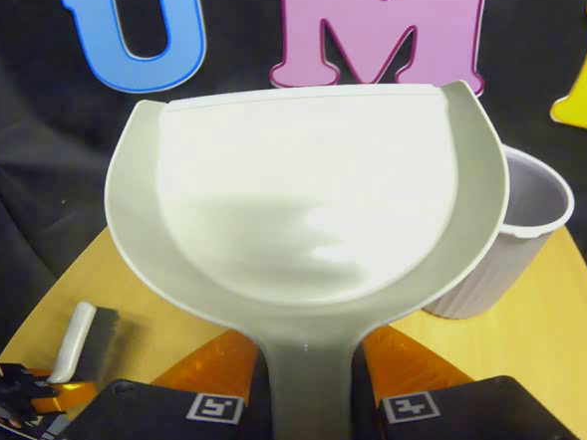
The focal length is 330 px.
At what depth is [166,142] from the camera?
176 mm

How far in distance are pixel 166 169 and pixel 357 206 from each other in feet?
0.362

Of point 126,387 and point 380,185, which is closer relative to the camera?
point 126,387

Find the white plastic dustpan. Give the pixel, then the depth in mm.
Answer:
[309,198], 162 mm

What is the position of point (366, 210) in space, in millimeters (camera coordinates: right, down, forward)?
(37, -5, 158)

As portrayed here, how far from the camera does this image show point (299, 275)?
0.155 m

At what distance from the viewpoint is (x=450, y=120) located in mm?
158

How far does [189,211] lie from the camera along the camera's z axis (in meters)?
0.169

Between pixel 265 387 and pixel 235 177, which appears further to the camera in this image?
pixel 235 177

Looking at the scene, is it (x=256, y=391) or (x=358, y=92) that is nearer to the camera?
(x=256, y=391)

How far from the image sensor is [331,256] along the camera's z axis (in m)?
0.155

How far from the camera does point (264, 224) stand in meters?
0.163

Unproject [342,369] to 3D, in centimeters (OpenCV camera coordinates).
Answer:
(1.6, 6.1, 10.1)

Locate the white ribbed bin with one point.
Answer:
(517, 247)

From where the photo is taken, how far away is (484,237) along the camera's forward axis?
0.118 metres

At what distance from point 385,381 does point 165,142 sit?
0.581 ft

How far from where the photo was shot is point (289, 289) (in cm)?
15.3

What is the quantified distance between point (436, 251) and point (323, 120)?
0.099 m

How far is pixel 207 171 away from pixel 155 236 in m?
0.050
